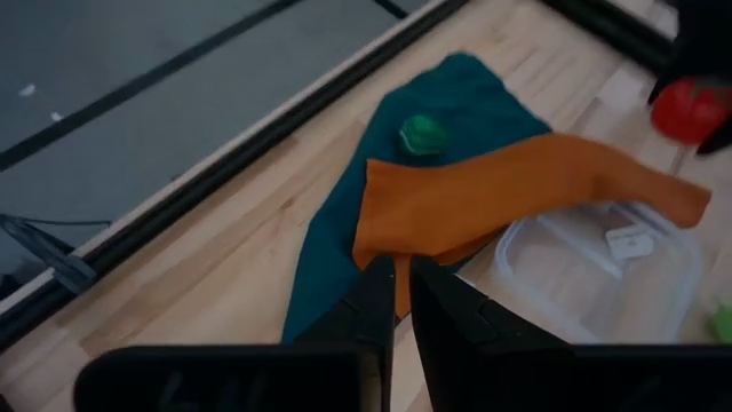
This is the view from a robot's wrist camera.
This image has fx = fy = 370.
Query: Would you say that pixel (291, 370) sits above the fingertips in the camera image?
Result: no
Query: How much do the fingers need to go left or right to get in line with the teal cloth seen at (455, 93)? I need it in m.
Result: 0.107 metres to the right
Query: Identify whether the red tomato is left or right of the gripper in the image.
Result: right
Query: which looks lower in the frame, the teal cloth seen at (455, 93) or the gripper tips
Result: the gripper tips
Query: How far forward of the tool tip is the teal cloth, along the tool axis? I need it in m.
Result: about 0.432 metres
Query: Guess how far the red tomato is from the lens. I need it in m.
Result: about 0.274 metres
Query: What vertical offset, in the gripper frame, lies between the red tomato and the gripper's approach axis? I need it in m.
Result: 0.032 metres up
